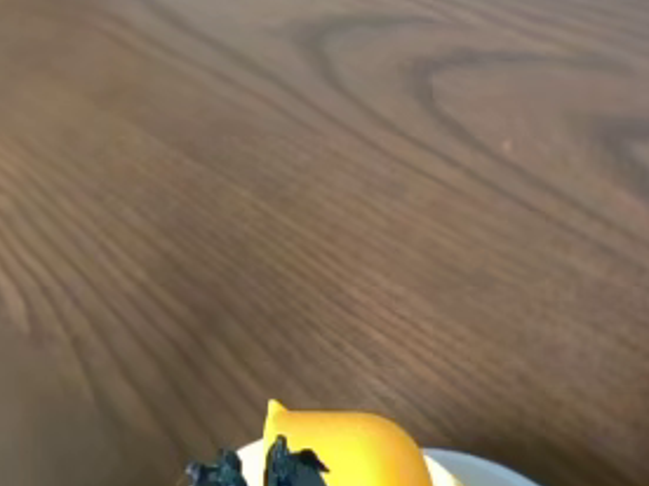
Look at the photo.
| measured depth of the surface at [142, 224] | 437 mm |
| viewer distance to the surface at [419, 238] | 368 mm |
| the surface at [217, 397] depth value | 355 mm |
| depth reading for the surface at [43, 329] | 417 mm |
